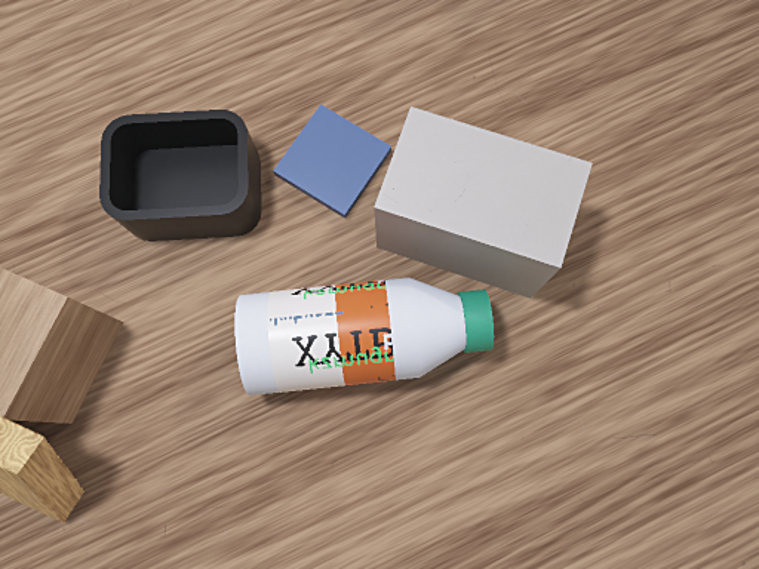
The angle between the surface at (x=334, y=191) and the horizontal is 0 degrees.
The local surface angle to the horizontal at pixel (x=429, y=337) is 34 degrees.
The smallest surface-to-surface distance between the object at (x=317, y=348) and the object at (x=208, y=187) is 39 millimetres.
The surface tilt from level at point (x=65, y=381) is 90 degrees.
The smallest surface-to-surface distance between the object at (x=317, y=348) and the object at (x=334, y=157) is 45 millimetres.
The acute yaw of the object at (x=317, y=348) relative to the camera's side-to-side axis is 6 degrees.
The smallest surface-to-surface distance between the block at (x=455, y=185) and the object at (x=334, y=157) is 11 millimetres.
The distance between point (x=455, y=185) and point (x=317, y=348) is 96 millimetres.
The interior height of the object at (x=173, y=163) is 33 millimetres.
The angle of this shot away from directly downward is 12 degrees.
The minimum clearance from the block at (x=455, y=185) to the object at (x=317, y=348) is 10 millimetres.
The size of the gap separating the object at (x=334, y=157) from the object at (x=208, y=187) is 8 millimetres.
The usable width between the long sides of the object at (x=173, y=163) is 46 millimetres.
